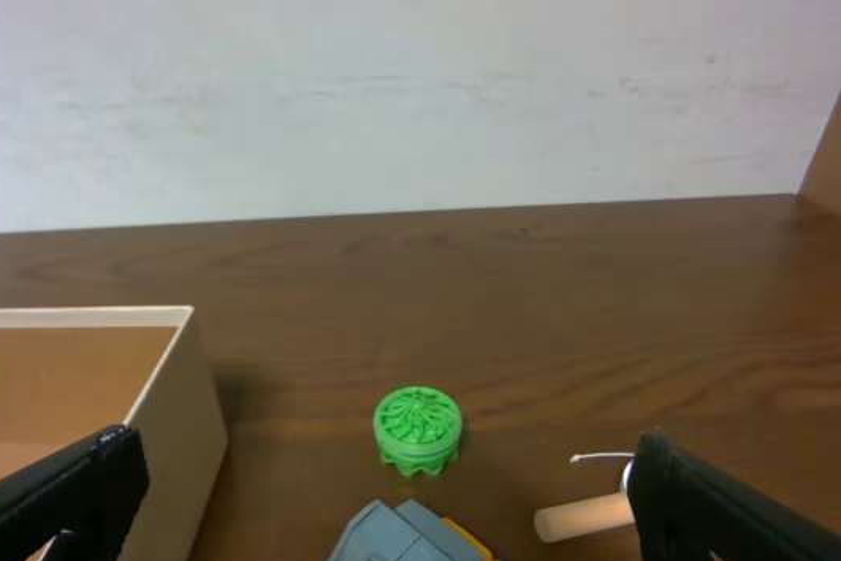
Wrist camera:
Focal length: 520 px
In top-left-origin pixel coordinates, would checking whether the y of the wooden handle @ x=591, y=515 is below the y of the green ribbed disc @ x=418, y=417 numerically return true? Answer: No.
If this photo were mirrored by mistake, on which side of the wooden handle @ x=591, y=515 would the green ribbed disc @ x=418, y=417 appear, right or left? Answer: Right.
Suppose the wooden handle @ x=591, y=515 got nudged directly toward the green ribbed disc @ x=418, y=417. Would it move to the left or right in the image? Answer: Left.
